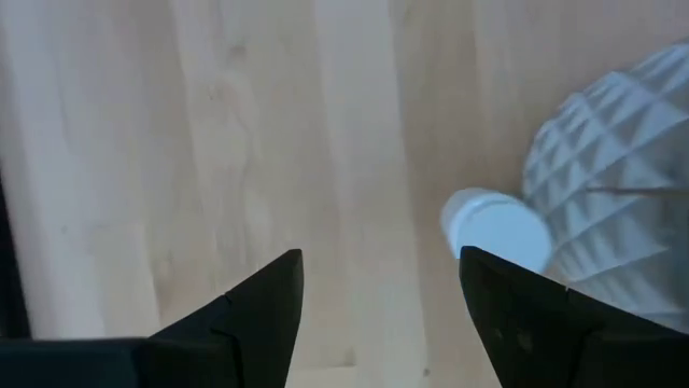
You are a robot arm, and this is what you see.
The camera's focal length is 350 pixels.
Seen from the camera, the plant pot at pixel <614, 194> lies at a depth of 4.4 inches.
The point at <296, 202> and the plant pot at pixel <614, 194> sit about 6.7 inches from each other.
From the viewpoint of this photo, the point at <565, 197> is 5.7 inches away.
